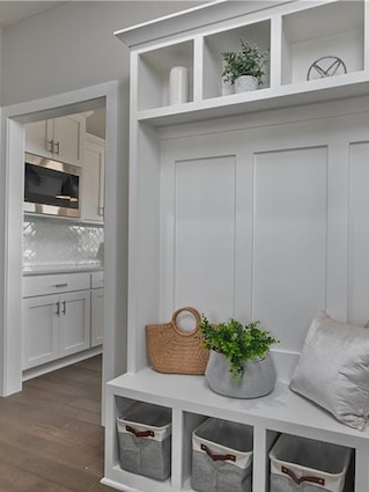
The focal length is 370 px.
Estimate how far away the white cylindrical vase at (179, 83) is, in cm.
186.1
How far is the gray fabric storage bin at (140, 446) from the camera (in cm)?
162.7
